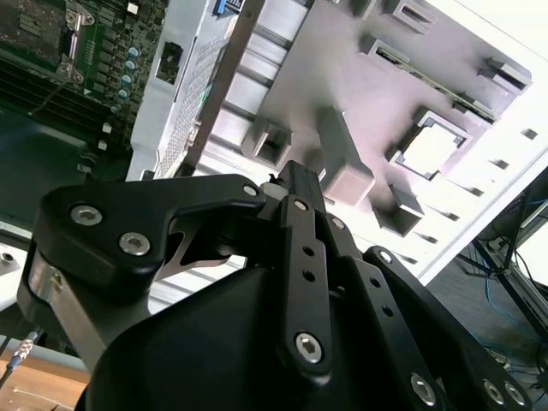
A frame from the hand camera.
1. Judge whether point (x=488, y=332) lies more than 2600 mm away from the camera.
No.
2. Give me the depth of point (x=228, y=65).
About 31.4 cm.
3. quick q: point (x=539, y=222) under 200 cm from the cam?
Yes.
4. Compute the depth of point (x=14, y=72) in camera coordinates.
About 32.0 cm.
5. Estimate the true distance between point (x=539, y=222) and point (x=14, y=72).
About 152.9 cm.
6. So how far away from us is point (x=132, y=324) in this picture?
About 6.8 cm.
